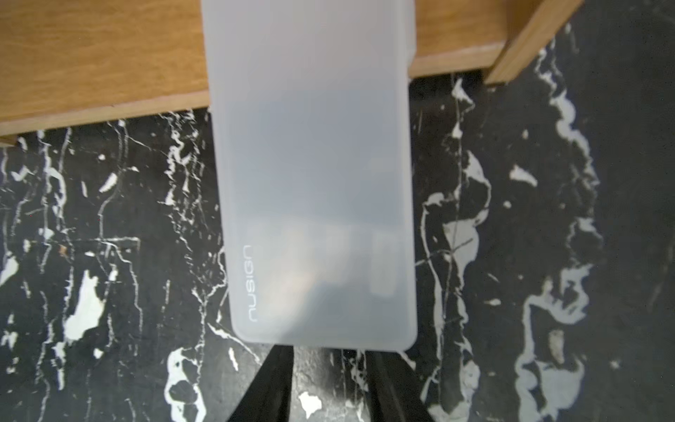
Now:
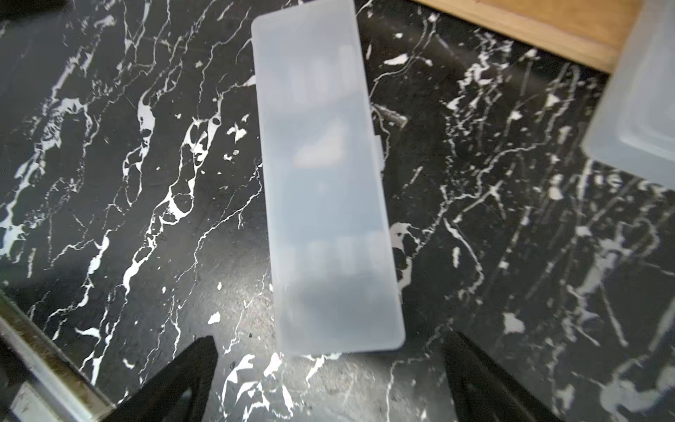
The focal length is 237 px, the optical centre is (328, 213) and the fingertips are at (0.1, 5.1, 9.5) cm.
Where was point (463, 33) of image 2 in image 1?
[151, 122]
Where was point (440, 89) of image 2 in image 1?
[154, 191]
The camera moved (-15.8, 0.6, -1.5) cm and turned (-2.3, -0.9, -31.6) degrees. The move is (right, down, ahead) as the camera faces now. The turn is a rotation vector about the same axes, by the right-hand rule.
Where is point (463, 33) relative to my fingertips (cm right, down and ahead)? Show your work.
Match in image 1: (151, 122)
Lens distortion: small
Without the rotation = (151, 122) rotated by (2.3, 0.9, 31.6) degrees = (230, 32)
Shift in x = 230 - 463 = -233 px
Pixels from centre = 230 - 328 = -98 px
Depth = (focal length * move right - pixels from centre * move ahead) / shift = (237 * (-15.8) - (-98) * (-1.5)) / (-233) = (-3744.6 - 147) / (-233) = -3891.6 / (-233) = 16.7 cm
Right of the camera: about 9.6 cm
Down from the camera: about -11.9 cm
From the fingertips = (right, down, depth) - fingertips = (9.6, -11.9, 16.7) - (0.1, 5.1, 9.5) = (9.5, -17.0, 7.2) cm
Between the fingers? no
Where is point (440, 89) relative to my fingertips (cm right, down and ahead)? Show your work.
Match in image 1: (154, 191)
Lens distortion: small
Without the rotation = (154, 191) rotated by (2.3, 0.9, 31.6) degrees = (197, 95)
Shift in x = 197 - 440 = -243 px
Pixels from centre = 197 - 328 = -131 px
Depth = (focal length * move right - pixels from centre * move ahead) / shift = (237 * (-15.8) - (-131) * (-1.5)) / (-243) = (-3744.6 - 196.5) / (-243) = -3941.1 / (-243) = 16.2 cm
Right of the camera: about 7.7 cm
Down from the camera: about -7.9 cm
From the fingertips = (right, down, depth) - fingertips = (7.7, -7.9, 16.2) - (0.1, 5.1, 9.5) = (7.6, -13.0, 6.7) cm
Between the fingers? no
